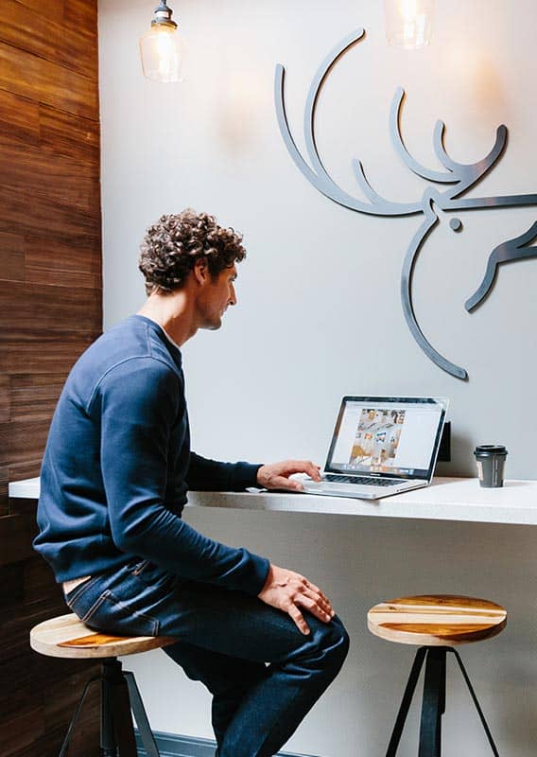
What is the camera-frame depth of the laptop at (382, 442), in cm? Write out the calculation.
Edges: (302, 480), (432, 480)
Actual span across the line of sight ≈ 33.3 cm
Span in the image = 432 - 302 = 130 px
Focal length ≈ 930 px
Distance = focal length · actual span / span in the image = 930 · 33.3 / 130 = 238.2 cm
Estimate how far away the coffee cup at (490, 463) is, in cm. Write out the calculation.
Edges: (490, 444), (490, 488)
Actual span across the line of sight ≈ 10.3 cm
Span in the image = 488 - 444 = 44 px
Distance = focal length · actual span / span in the image = 930 · 10.3 / 44 = 217.7 cm
